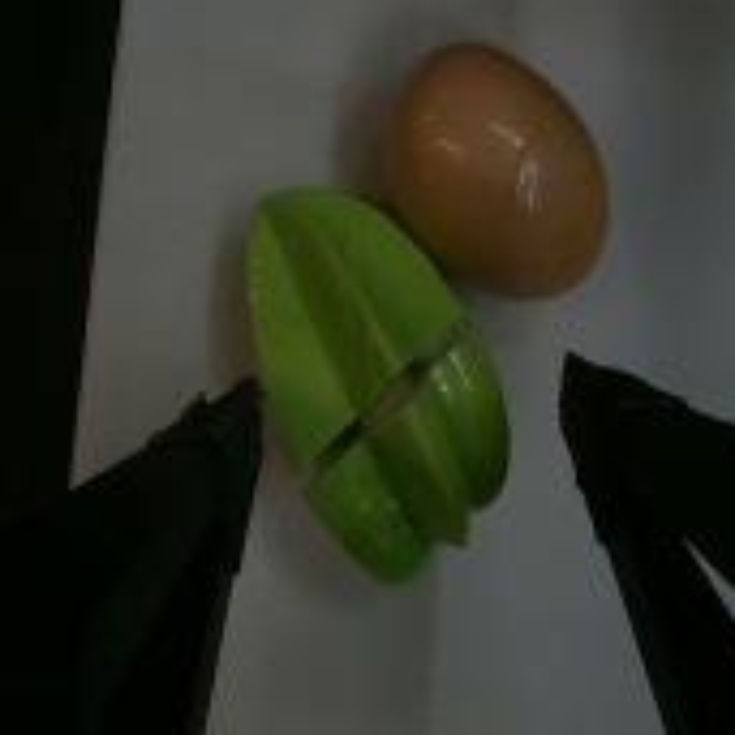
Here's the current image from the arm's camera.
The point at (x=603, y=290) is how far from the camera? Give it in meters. Maybe 0.205 meters.
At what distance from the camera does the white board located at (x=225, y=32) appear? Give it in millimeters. It's roughly 189 millimeters from the lens.
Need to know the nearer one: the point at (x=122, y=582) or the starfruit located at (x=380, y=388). Should be the point at (x=122, y=582).
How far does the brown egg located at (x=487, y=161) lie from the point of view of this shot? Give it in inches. Approximately 6.2 inches.
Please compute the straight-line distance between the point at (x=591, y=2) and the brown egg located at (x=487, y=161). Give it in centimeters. approx 8.1 centimeters
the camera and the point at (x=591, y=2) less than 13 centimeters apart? No
